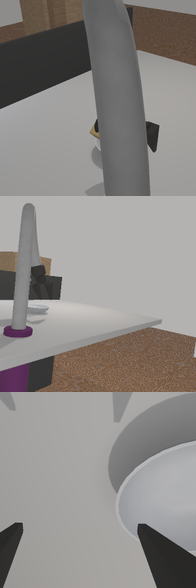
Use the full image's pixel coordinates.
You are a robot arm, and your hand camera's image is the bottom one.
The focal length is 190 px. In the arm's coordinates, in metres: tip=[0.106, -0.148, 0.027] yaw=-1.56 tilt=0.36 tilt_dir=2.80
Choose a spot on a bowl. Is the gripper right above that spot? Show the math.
Bowl: at (183, 494)
Going straight down, the gripper lands at: (90, 460)
Gap right in the image ≈ 0.095 m
Gap up in the image ≈ -0.031 m
Image right, in the arm's axes = (cos(yaw), sin(yaw)) = (cos(-1.56), sin(-1.56)) = (0.011, -1.000)
Image up, in the arm's axes = (-sin(yaw), cos(yaw)) = (1.000, 0.011)
Move = gap right × image right + gap up × image up = 0.095 × (0.011, -1.000) + (-0.031) × (1.000, 0.011) = (-0.030, -0.095) m
Goal = tip + move = (0.106, -0.148) + (-0.030, -0.095) = (0.076, -0.243) m
Length of the move = √((-0.030)² + (-0.095)²) = 0.100 m
Lined up (within 0.02 m)? 0.100 ≥ 0.02, so no
